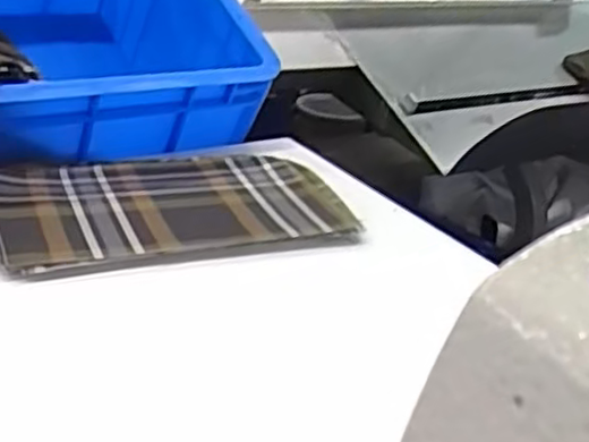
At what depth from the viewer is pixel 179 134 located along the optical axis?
708 millimetres

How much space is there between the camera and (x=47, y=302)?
497mm

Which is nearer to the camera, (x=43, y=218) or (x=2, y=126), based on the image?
(x=43, y=218)

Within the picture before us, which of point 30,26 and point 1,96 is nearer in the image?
point 1,96

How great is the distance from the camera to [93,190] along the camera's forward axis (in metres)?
0.603

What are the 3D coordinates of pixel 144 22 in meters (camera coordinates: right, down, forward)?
(-0.180, -0.238, 0.943)

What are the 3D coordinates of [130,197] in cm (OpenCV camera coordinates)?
(-12.4, -1.8, 59.4)

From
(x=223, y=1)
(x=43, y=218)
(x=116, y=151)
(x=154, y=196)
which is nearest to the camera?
(x=43, y=218)

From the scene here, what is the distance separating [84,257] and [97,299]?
29mm

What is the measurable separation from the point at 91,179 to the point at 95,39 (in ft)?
1.309

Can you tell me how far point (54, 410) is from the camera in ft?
1.662

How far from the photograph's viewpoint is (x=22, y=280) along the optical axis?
0.492 meters

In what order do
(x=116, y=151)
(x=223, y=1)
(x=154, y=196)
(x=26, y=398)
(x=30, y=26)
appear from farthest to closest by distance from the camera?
(x=30, y=26)
(x=223, y=1)
(x=116, y=151)
(x=154, y=196)
(x=26, y=398)

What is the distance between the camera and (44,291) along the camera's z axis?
0.496 meters

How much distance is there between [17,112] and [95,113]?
0.215 feet

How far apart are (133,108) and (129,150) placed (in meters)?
0.045

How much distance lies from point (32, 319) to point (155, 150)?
0.813 feet

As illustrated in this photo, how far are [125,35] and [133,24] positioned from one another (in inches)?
0.79

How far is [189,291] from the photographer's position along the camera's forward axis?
53.6 centimetres

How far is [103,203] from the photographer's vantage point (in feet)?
1.923

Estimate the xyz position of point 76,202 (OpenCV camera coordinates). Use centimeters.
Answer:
(-15.9, -1.4, 57.4)

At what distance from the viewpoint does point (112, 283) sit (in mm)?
513

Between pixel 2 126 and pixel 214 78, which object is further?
pixel 214 78
